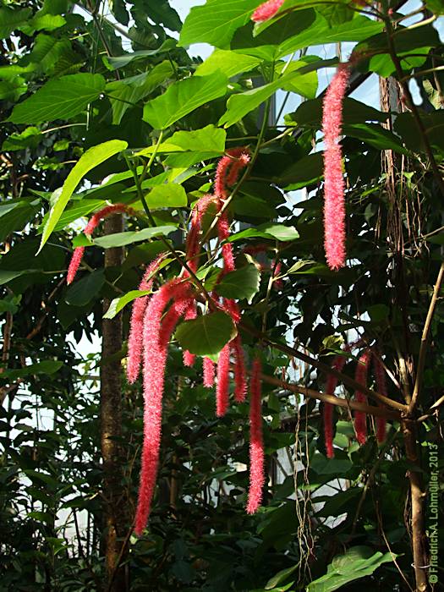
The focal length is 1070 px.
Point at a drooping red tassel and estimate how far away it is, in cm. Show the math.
Pixel: (155, 391)
Edges: (139, 533), (165, 284)
Apparent size = sqrt((165 - 139)^2 + (533 - 284)^2) = 250 px
Physical size: about 31.6 cm
Distance = focal length * physical size / apparent size = 1070 * 31.6 / 250 = 135.2 cm
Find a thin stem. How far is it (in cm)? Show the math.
Pixel: (325, 369)
Edges: (238, 325), (406, 411)
Apparent size = sqrt((406 - 238)^2 + (411 - 325)^2) = 189 px
Physical size: about 27.7 cm
Distance = focal length * physical size / apparent size = 1070 * 27.7 / 189 = 156.8 cm
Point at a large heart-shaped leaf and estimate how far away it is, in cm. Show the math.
Pixel: (59, 99)
Edges: (8, 120), (104, 80)
Apparent size = sqrt((104 - 8)^2 + (120 - 80)^2) = 104 px
Physical size: about 15.3 cm
Distance = focal length * physical size / apparent size = 1070 * 15.3 / 104 = 157.4 cm
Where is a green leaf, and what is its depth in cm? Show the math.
Pixel: (76, 178)
Edges: (37, 251), (110, 139)
Apparent size = sqrt((110 - 37)^2 + (251 - 139)^2) = 134 px
Physical size: about 16.6 cm
Distance = focal length * physical size / apparent size = 1070 * 16.6 / 134 = 132.6 cm
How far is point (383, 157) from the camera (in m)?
1.91
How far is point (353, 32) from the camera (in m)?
1.38
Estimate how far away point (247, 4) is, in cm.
134.6
